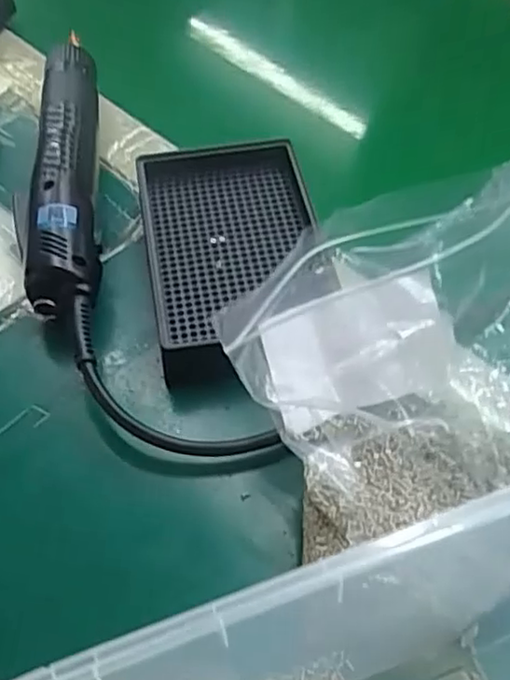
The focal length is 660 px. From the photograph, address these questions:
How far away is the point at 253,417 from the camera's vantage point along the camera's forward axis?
1.079 feet

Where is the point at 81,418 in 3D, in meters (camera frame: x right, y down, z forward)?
(-0.085, 0.039, 0.313)

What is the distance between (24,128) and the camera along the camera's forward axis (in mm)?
449

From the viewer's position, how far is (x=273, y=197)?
38.2cm

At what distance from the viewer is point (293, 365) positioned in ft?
0.89

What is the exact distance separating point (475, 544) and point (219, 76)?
815mm

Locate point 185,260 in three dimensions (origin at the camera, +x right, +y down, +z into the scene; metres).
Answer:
(-0.038, -0.039, 0.359)

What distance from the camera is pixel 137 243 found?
39.2cm

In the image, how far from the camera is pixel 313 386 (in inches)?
11.09

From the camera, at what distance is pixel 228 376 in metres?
0.32

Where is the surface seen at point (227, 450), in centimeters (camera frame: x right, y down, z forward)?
(-1.3, 5.1, 29.3)

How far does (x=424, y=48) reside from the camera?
0.93m

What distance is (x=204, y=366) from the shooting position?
12.39 inches
